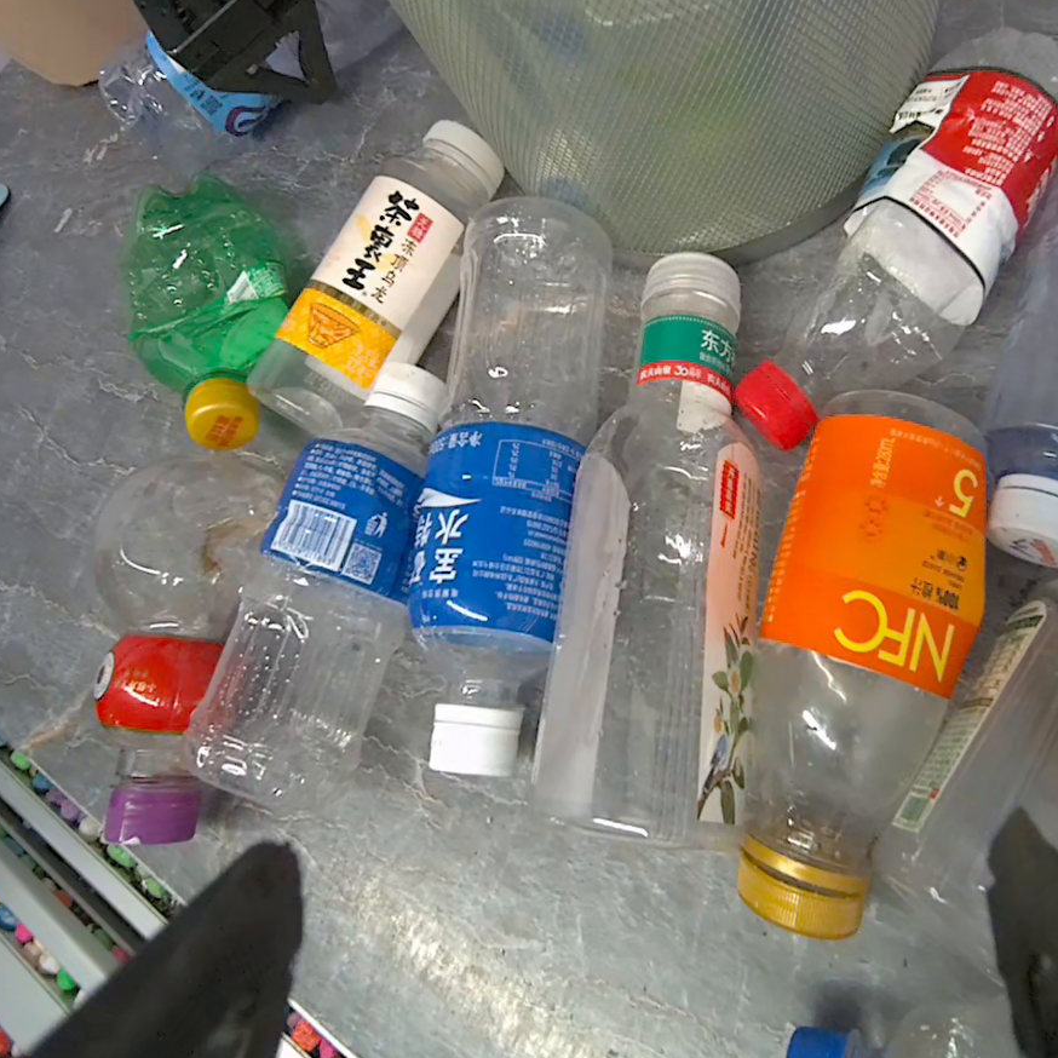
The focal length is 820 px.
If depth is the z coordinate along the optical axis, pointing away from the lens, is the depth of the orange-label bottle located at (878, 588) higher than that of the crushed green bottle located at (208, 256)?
no

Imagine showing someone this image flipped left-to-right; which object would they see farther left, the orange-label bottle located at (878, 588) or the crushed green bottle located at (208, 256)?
the orange-label bottle

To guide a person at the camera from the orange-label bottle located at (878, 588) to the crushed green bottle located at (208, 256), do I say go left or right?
left

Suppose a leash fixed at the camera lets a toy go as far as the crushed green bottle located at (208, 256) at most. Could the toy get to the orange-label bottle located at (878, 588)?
yes

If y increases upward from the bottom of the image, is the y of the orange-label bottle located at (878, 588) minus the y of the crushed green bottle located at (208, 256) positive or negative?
negative

